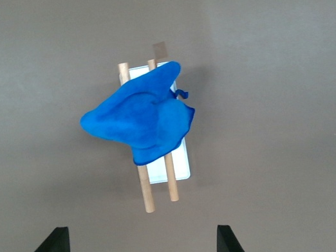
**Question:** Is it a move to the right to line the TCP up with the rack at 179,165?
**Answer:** Yep

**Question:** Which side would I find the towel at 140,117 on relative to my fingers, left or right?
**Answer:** left

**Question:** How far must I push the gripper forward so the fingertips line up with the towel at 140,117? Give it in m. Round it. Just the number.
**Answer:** 0.19

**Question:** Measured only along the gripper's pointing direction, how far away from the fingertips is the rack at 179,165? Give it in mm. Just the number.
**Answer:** 353

